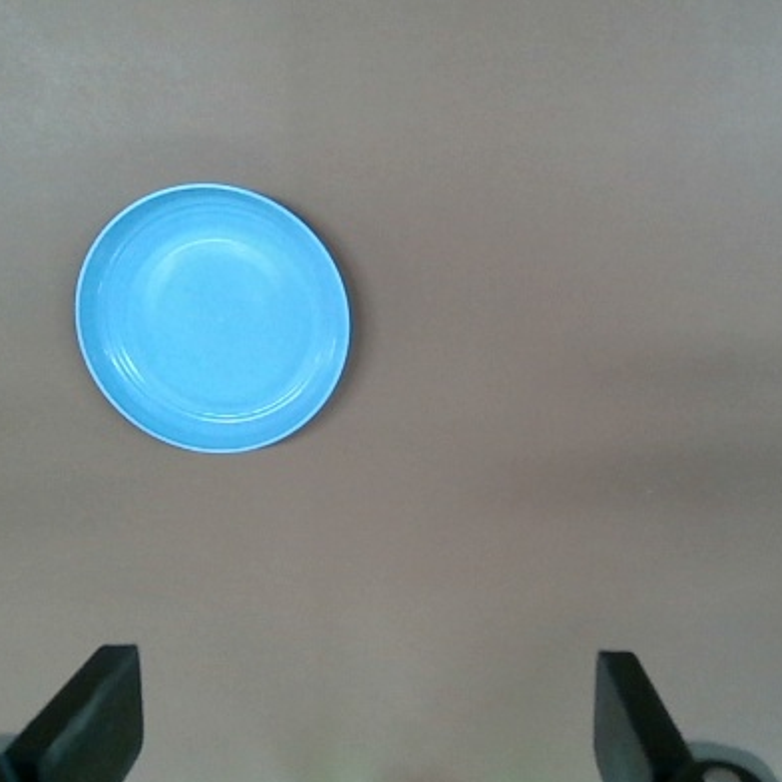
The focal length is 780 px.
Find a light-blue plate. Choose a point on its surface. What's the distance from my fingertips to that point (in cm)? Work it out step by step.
Where the fingertips would meet: at (375, 665), depth ≈ 16.4 cm
Light-blue plate: at (210, 296), depth ≈ 57.5 cm
Forward = object depth - fingertip depth = 57.5 - 16.4 = 41.1 cm
Right of the fingertips ≈ -15.0 cm
Down from the fingertips ≈ -12.5 cm
Distance = √(forward² + right² + down²) = √(41.1² + (-15.0)² + (-12.5)²) = 45.5 cm
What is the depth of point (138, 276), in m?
0.569
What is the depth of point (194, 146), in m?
0.554
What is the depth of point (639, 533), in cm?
63.4
